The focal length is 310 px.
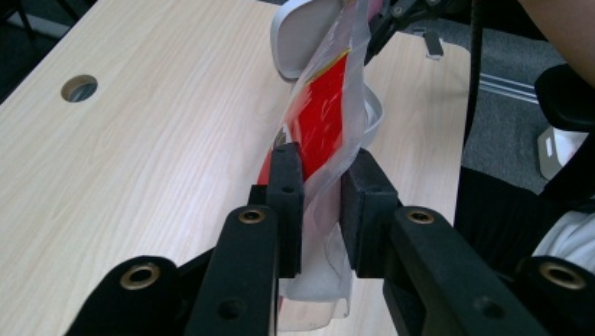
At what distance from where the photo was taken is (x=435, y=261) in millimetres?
61

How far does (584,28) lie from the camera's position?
0.970 ft

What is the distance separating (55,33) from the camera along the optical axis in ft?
4.383

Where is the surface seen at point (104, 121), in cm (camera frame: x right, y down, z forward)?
(-25.3, -6.1, 40.9)

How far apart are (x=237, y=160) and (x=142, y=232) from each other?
0.435 ft

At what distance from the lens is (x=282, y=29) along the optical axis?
0.253 m

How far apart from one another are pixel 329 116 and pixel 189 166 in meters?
0.309

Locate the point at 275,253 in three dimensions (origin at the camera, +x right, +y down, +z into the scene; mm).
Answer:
(-5, 17, 64)

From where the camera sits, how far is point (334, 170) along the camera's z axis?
0.095m

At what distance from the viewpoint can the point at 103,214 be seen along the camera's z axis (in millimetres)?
352

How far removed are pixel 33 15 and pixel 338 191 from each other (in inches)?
73.75

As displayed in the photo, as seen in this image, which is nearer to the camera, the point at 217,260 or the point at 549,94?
the point at 217,260

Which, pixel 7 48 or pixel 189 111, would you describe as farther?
pixel 7 48

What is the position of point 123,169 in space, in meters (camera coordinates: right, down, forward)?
(-0.211, 0.002, 0.377)

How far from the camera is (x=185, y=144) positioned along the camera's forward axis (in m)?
0.393

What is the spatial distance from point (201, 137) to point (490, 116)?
1135mm

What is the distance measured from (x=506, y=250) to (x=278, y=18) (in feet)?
1.307

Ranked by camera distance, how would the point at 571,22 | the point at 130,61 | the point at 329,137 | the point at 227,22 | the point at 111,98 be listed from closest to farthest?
1. the point at 329,137
2. the point at 571,22
3. the point at 111,98
4. the point at 130,61
5. the point at 227,22

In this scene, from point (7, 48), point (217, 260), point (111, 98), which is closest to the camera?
point (217, 260)

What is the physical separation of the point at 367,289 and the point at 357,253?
0.256 meters

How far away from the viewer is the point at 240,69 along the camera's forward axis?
44.8cm

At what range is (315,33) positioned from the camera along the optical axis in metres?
0.279
